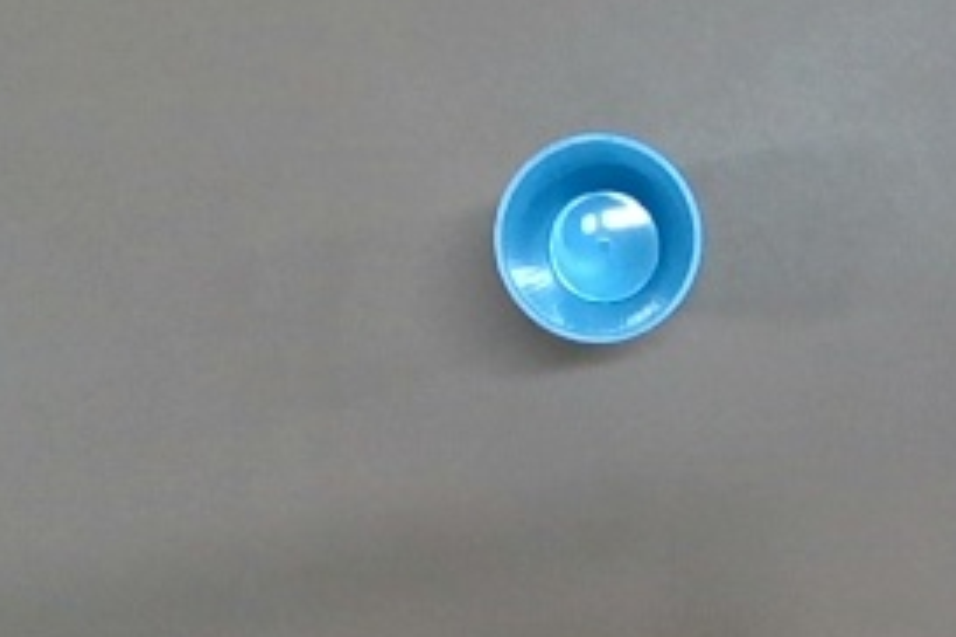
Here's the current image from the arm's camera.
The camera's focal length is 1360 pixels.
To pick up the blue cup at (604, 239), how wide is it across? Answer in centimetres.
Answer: 8.6 centimetres.
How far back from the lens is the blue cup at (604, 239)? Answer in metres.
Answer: 0.601 metres.
